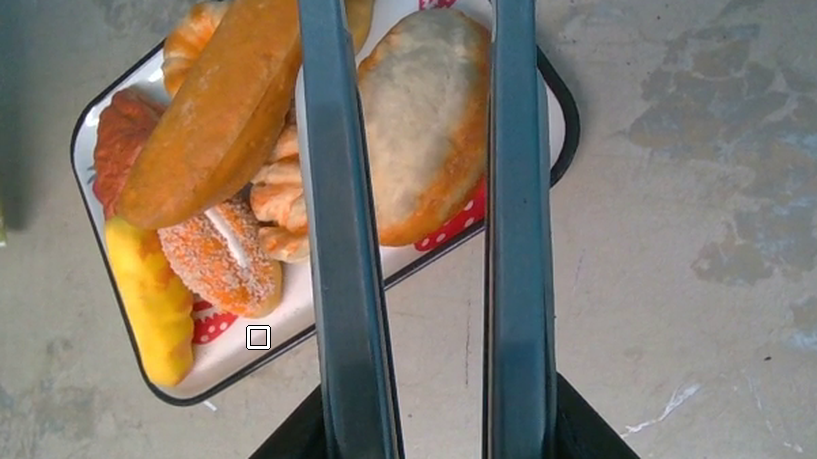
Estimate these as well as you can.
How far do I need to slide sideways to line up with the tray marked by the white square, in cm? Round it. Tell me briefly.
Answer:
Just about 13 cm left.
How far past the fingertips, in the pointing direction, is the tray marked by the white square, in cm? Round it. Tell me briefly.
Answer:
Looks like 22 cm.
